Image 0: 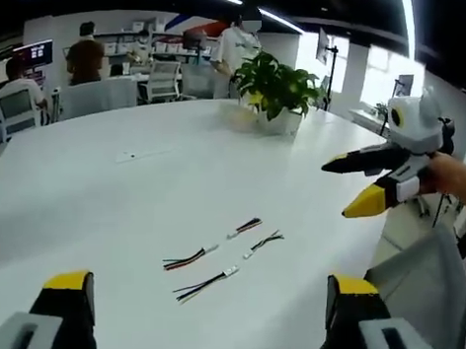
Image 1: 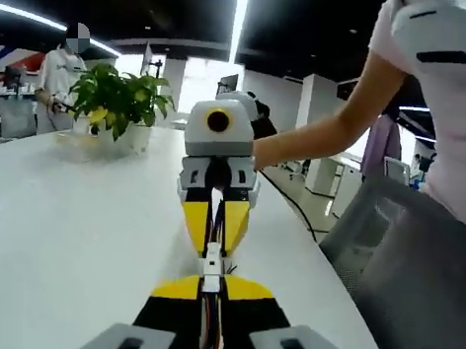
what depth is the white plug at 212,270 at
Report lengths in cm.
11.6 centimetres

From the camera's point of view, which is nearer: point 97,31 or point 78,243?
point 78,243

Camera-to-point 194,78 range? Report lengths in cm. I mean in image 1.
555.6 centimetres

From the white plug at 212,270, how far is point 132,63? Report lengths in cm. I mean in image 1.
676.6 centimetres

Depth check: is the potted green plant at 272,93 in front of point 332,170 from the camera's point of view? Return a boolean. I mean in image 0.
false

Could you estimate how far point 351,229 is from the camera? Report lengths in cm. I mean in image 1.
31.9 centimetres

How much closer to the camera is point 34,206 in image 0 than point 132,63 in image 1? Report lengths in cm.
483.4 centimetres

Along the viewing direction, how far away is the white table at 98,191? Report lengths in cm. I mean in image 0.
37.8 centimetres

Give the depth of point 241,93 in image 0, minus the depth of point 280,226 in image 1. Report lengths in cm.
49.5 centimetres

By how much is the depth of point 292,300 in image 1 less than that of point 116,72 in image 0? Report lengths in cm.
415.3 centimetres

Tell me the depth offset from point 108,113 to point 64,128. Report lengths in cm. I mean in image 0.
-21.0 centimetres

